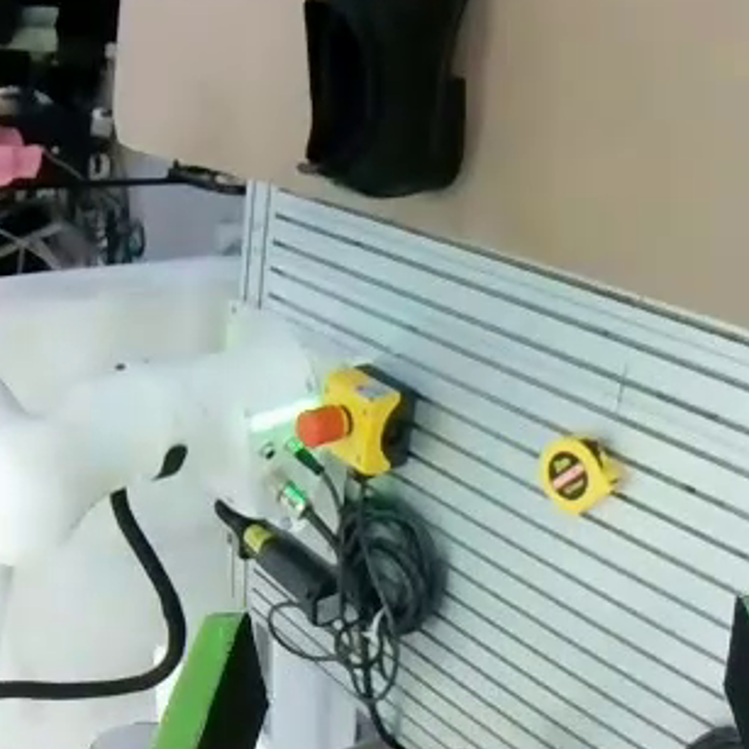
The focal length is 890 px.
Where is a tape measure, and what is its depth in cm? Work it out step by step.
Pixel: (581, 474)
Endpoints: (554, 442), (596, 501)
Size in pixels = √((596 − 554)² + (501 − 442)²) = 72 px
Real size ≈ 5.8 cm
Depth = focal length × real size / size in pixels = 890 × 5.8 / 72 = 71.7 cm
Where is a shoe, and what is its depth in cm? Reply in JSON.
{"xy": [386, 13], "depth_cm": 47.2}
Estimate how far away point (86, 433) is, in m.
0.733
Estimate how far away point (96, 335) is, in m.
1.847
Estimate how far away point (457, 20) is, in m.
0.520
